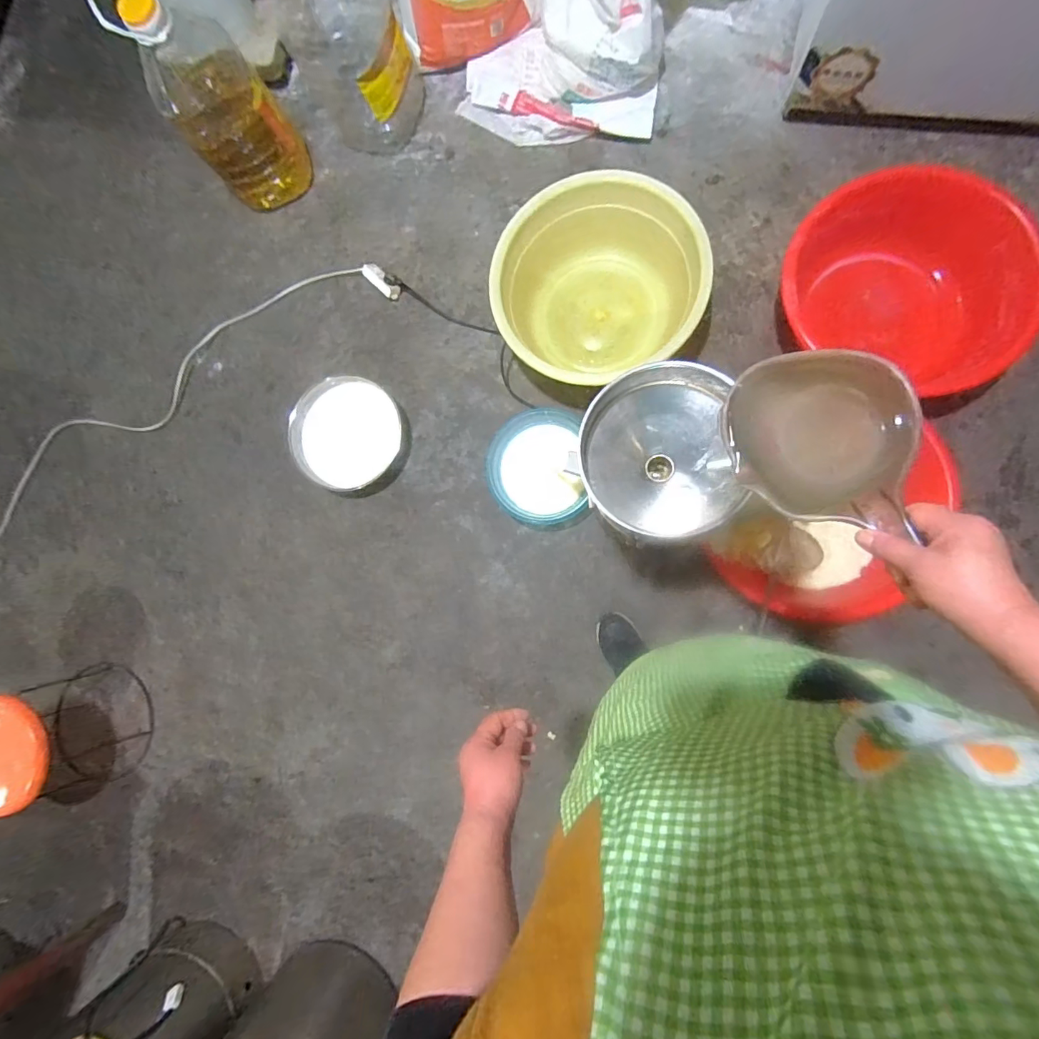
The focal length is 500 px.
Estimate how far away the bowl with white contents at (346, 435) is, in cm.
137.1
